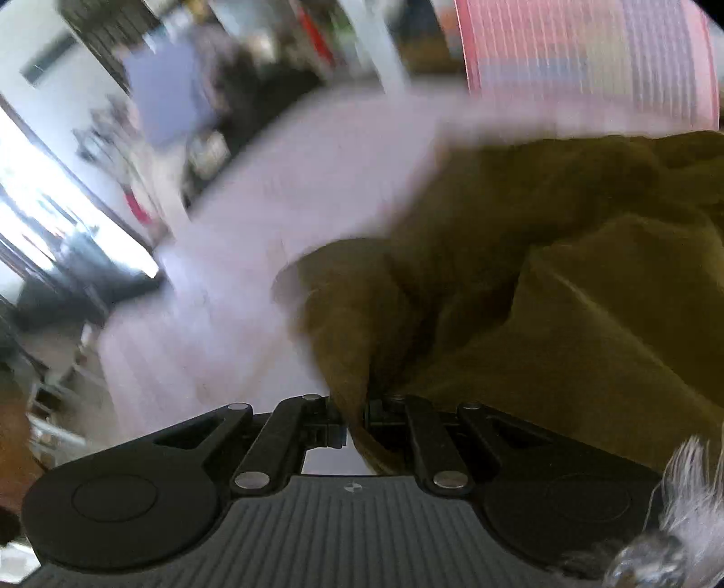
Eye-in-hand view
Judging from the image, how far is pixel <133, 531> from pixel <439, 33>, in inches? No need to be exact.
about 30 inches

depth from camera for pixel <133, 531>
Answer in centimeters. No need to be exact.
about 4 centimeters

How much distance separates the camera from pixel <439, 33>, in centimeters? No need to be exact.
about 49 centimeters

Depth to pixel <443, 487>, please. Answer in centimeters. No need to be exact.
about 5 centimeters

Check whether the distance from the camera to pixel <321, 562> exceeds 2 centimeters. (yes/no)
yes

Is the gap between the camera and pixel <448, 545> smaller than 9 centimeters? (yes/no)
yes

